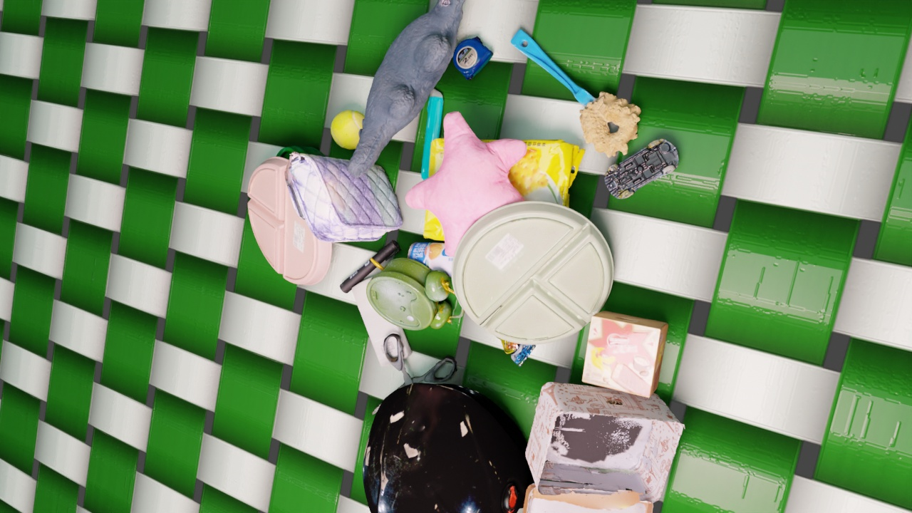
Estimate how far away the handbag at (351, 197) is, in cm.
102.3
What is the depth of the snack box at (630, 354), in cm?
90.0
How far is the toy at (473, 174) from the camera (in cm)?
92.4
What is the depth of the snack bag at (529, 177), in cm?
98.0
